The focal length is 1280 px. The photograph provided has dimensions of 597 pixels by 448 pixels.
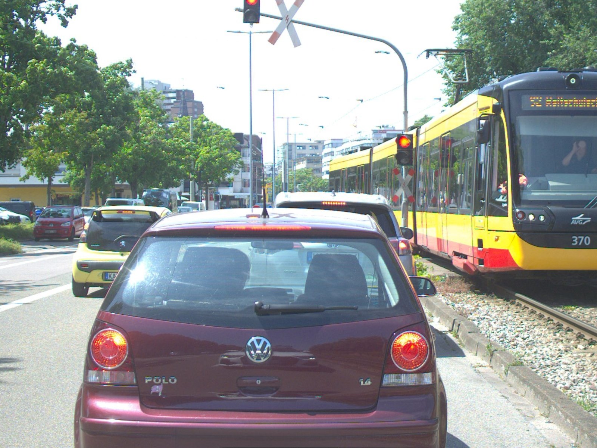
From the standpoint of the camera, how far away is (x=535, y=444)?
8301 millimetres

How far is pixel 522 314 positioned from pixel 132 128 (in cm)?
5766

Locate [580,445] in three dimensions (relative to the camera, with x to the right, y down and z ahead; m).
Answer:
(1.84, 1.43, 8.29)

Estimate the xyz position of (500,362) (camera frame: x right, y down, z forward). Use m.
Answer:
(1.93, 1.31, 12.21)

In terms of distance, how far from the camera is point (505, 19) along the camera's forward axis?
71.0 metres

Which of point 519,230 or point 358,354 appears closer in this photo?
point 358,354

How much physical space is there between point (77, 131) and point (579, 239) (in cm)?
4695

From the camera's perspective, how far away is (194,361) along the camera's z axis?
5.21 m

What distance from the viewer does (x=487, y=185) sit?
69.9 feet

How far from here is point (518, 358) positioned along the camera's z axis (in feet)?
38.8

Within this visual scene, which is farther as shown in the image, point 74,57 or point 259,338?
point 74,57

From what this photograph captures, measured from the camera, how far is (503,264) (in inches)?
797

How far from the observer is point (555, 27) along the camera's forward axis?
7108cm

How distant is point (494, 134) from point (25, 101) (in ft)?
114

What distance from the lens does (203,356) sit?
17.1 feet

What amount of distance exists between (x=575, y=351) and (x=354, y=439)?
28.6ft

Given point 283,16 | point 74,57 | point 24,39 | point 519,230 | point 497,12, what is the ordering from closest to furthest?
point 519,230 < point 283,16 < point 24,39 < point 74,57 < point 497,12

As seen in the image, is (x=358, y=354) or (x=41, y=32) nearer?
(x=358, y=354)

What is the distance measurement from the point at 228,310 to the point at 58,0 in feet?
159

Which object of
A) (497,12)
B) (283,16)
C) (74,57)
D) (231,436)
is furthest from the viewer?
(497,12)

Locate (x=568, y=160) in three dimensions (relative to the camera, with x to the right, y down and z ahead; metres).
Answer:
(4.37, -1.02, 20.59)

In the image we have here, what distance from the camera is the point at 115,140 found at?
7069 cm

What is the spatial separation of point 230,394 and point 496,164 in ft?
52.6
